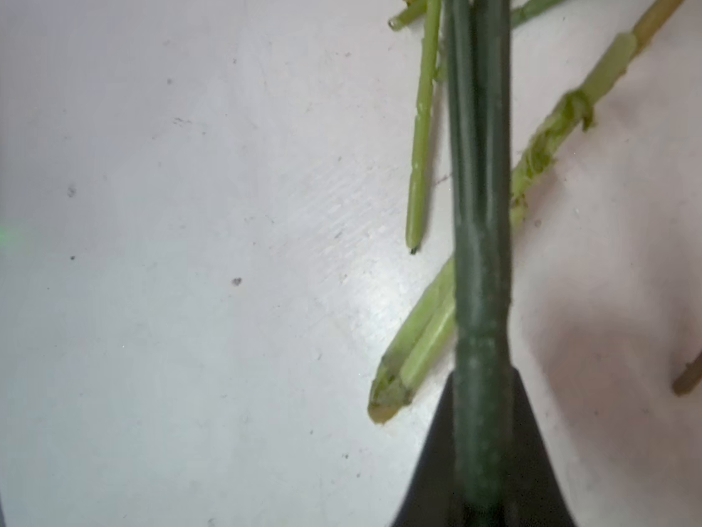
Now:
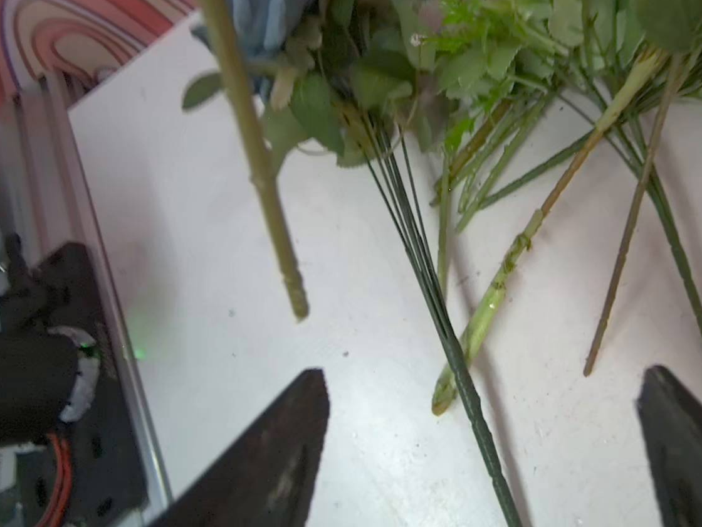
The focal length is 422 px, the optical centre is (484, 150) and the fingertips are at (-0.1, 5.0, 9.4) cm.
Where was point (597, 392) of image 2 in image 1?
out of view
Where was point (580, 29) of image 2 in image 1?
out of view
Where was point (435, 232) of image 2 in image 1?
[405, 75]
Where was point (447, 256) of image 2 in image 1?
[430, 125]
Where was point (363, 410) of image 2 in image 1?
[261, 379]
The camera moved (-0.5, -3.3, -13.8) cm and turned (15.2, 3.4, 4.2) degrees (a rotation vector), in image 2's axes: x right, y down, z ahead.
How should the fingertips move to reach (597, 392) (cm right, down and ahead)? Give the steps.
Same point in image 1: out of view, so can't triangulate
Estimated depth ≈ 23.1 cm
Right of the camera ≈ 6.2 cm
Down from the camera ≈ 12.4 cm
Offset = (right, down, depth) - fingertips = (6.2, 12.4, 23.1) - (-0.1, 5.0, 9.4) = (6.3, 7.4, 13.7) cm
If I closed now, would that point be between the fingertips? no
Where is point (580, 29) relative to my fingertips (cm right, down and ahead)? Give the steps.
Same point in image 1: out of view, so can't triangulate
Estimated depth ≈ 22.4 cm
Right of the camera ≈ 5.2 cm
Down from the camera ≈ -6.0 cm
Offset = (right, down, depth) - fingertips = (5.2, -6.0, 22.4) - (-0.1, 5.0, 9.4) = (5.3, -11.0, 13.0) cm
If I closed now, would that point be between the fingertips? no
